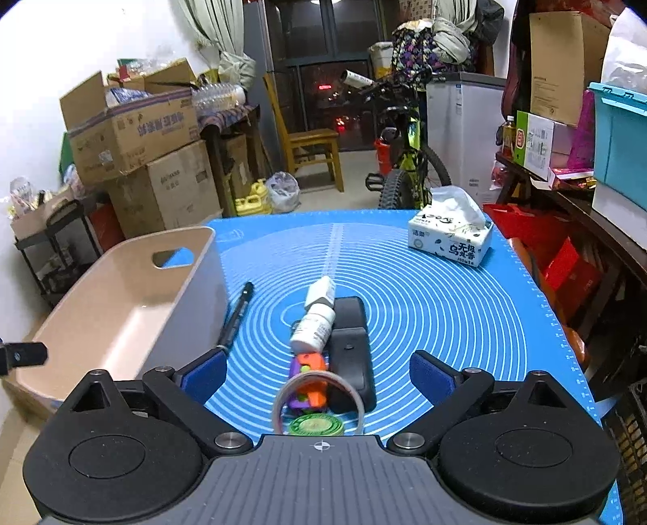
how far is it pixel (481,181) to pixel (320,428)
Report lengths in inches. My estimate is 58 inches.
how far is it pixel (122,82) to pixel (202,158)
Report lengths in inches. My estimate is 21 inches.
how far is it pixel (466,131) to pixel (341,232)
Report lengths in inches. My estimate is 43 inches.
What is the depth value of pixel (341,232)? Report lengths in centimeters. 59 centimeters.
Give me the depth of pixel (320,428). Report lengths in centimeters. Around 24 centimeters.
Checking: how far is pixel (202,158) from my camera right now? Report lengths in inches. Pixel (202,158) sits about 44 inches away.
